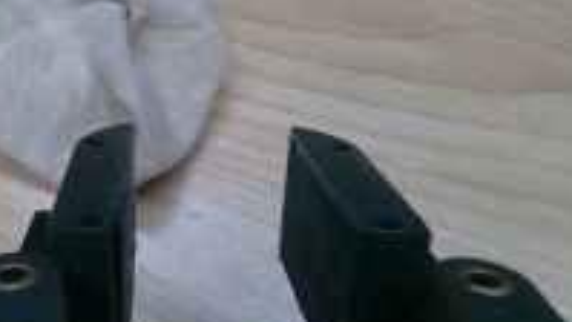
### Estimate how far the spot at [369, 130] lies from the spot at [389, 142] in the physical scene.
0.6cm

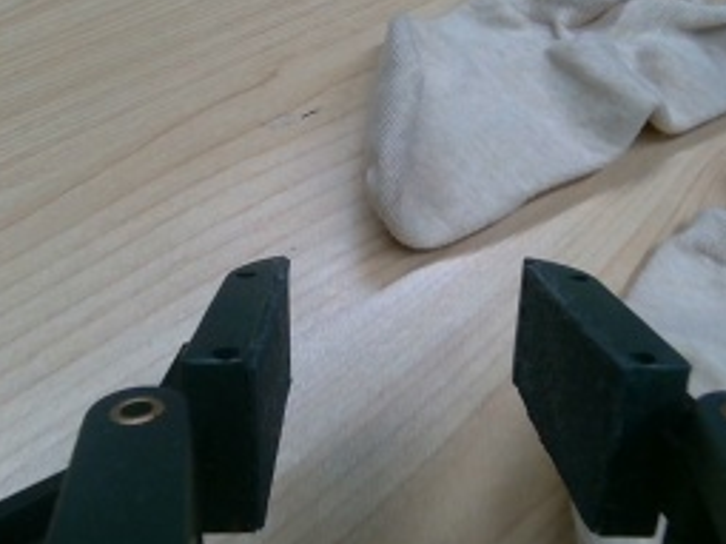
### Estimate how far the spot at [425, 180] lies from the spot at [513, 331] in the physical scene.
4.7cm

